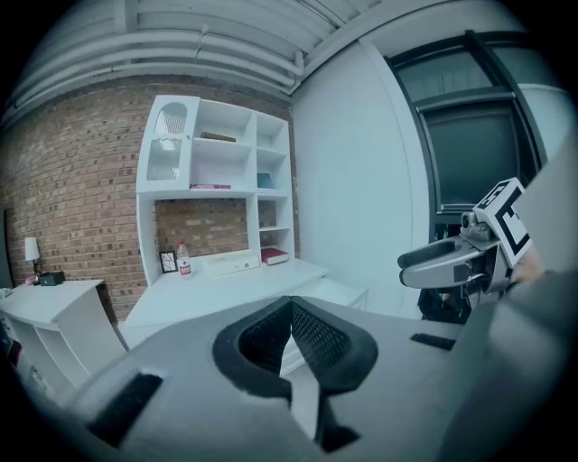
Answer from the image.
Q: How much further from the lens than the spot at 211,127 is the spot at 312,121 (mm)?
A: 303 mm
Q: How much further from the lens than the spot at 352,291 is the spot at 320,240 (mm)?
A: 674 mm
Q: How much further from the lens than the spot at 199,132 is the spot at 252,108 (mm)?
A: 305 mm
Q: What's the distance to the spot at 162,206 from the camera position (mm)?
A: 777 mm
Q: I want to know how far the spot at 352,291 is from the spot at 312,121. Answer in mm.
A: 1528 mm
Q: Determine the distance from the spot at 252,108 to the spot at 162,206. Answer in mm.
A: 1269 mm
